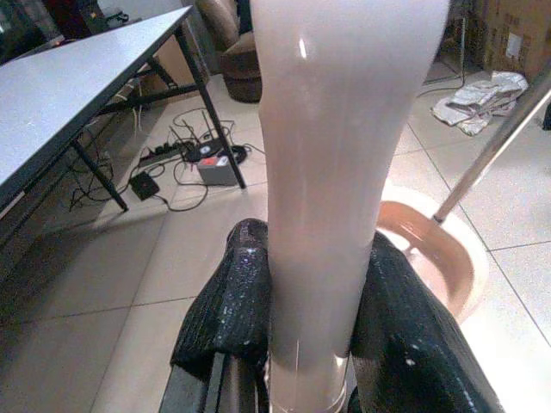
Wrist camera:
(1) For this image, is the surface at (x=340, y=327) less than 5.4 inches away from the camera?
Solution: Yes
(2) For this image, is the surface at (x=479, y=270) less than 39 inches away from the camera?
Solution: Yes
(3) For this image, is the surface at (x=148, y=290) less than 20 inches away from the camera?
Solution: No
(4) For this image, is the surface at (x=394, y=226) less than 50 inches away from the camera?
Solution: Yes
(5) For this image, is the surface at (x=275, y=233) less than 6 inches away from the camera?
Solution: Yes
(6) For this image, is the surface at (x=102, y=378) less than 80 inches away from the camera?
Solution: Yes
